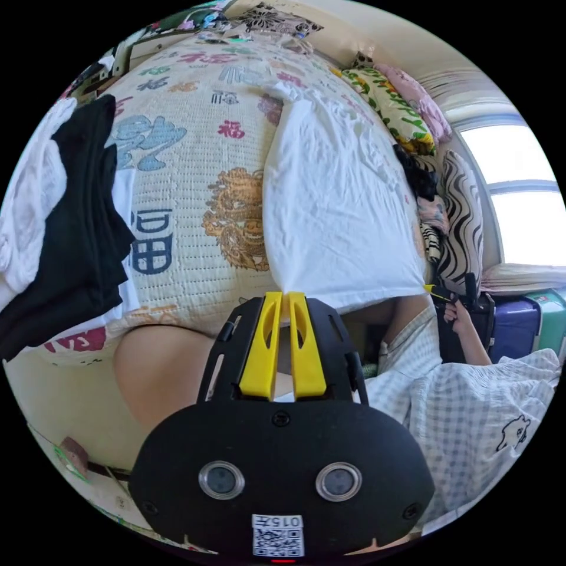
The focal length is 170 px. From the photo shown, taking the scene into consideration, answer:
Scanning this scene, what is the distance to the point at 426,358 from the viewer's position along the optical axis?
29.5cm

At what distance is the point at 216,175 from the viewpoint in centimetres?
18.6

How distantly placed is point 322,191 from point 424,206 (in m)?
0.740

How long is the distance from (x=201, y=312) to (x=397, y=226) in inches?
21.85

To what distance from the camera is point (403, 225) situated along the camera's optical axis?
0.452m

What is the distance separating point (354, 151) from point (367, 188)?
13.1cm

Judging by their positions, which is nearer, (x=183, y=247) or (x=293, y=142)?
(x=183, y=247)

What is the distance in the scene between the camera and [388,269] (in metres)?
0.377

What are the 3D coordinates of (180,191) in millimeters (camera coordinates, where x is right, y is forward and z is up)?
(-134, 163, 125)

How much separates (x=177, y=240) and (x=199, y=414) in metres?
0.177

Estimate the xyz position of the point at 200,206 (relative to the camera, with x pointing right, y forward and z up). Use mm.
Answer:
(-108, 176, 104)

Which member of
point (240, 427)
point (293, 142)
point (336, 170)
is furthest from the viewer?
point (336, 170)

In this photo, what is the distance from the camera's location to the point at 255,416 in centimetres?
4.6

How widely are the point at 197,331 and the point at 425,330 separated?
1.786ft

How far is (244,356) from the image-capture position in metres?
0.073

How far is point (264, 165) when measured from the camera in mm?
222

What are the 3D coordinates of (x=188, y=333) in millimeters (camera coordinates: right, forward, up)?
(-110, 166, -50)

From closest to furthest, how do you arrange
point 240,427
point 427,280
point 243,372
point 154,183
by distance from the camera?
point 240,427 < point 243,372 < point 154,183 < point 427,280

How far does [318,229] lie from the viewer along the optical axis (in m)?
0.263

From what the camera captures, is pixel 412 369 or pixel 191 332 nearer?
pixel 191 332

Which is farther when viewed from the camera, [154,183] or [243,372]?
[154,183]

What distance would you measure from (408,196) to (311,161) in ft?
1.984

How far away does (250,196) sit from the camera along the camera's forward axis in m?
0.211
